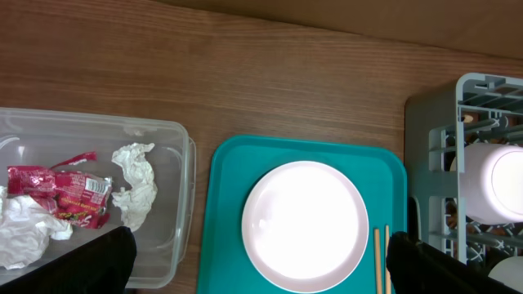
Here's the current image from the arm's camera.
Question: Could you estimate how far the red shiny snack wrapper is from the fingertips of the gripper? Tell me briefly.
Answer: About 37.9 centimeters.

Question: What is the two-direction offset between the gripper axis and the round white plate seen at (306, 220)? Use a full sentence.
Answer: Move the gripper 6.6 centimeters to the right and 20.2 centimeters down.

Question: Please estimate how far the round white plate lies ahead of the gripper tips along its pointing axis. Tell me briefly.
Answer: Estimated 24.1 centimeters.

